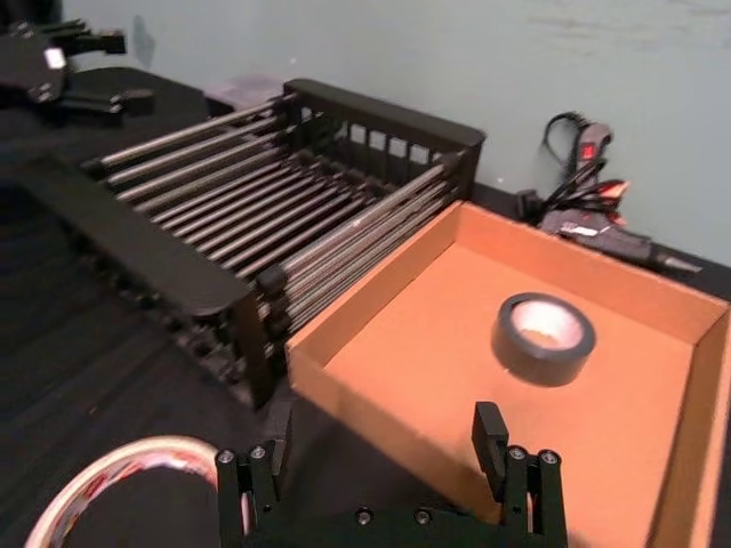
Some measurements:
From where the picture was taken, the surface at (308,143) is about 47.7 cm away.
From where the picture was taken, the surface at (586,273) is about 32.9 cm away.
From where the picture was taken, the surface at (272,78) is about 58.7 cm away.
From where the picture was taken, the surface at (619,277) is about 31.5 cm away.
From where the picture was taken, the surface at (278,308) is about 23.9 cm away.
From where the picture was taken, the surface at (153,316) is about 30.6 cm away.
